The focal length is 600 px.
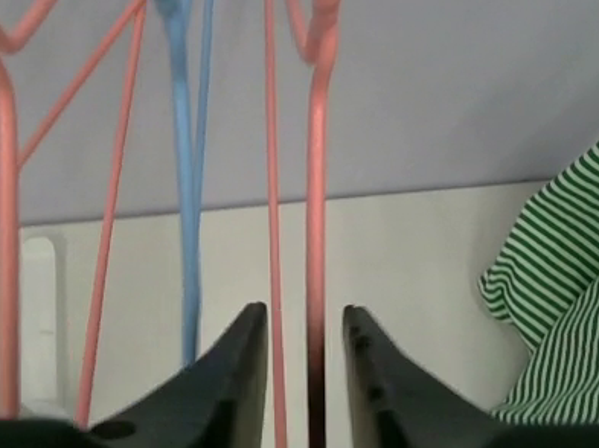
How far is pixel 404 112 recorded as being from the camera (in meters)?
0.52

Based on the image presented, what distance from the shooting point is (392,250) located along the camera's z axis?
604 mm

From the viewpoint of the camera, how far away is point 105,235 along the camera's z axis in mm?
578

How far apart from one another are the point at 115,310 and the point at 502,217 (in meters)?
0.41

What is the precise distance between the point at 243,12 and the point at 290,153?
16.9 cm

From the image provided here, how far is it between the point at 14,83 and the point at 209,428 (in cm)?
41.9

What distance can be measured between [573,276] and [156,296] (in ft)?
1.24

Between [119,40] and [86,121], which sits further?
[86,121]

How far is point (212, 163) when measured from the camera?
54.8cm

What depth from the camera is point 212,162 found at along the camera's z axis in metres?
0.55

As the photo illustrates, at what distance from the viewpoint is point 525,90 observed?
518mm

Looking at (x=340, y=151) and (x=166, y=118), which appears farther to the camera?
(x=340, y=151)

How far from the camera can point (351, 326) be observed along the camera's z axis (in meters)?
0.12

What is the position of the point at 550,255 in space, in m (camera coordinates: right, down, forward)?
(0.220, 0.027, 0.512)

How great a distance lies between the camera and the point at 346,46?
0.44m

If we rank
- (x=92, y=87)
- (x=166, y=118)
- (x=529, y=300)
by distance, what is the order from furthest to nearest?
1. (x=529, y=300)
2. (x=166, y=118)
3. (x=92, y=87)

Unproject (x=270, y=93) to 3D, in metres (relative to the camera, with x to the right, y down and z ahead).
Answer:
(-0.022, -0.100, 0.462)

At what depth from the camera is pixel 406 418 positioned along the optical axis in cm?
7.7

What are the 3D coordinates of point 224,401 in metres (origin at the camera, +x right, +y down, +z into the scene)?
(-0.011, 0.026, 0.085)

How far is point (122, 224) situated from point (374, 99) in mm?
278

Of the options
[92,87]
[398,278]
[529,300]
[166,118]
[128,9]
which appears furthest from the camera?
[398,278]

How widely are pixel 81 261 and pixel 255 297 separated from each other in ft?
0.56

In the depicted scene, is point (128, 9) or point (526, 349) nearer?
point (128, 9)
